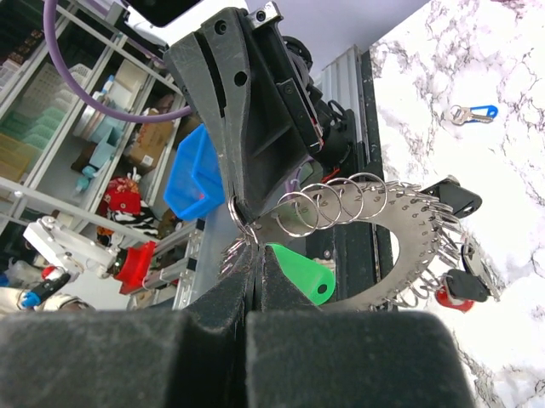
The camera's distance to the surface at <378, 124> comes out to 0.571 m.
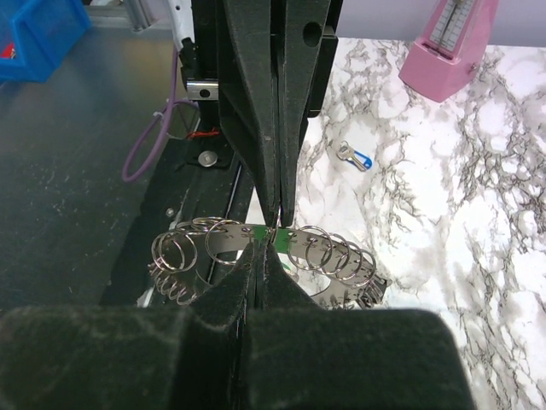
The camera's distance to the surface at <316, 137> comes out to 0.527 m.
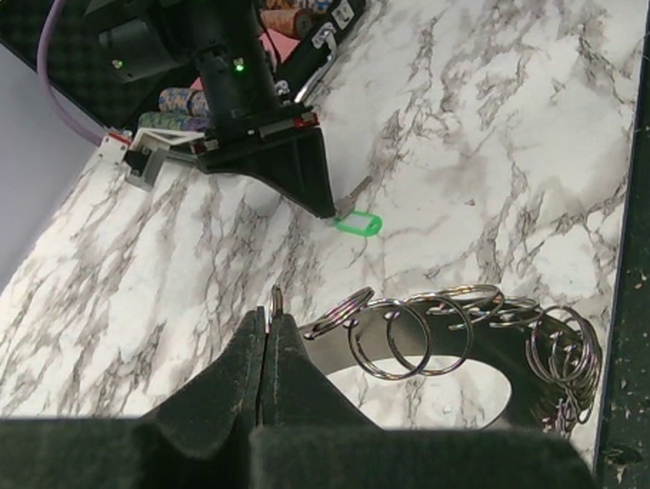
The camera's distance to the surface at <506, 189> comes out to 0.445 m.
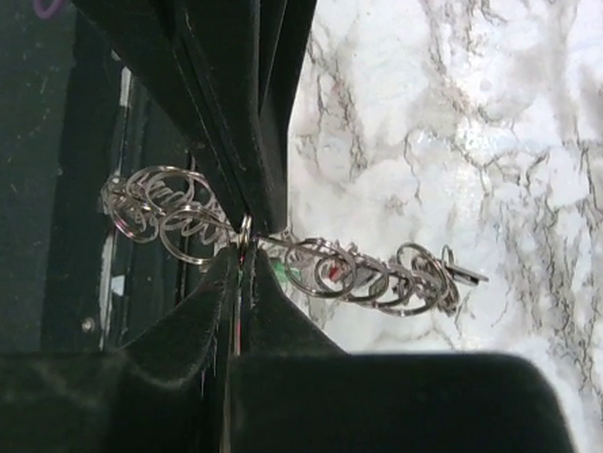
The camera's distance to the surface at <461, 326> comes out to 0.394 m.
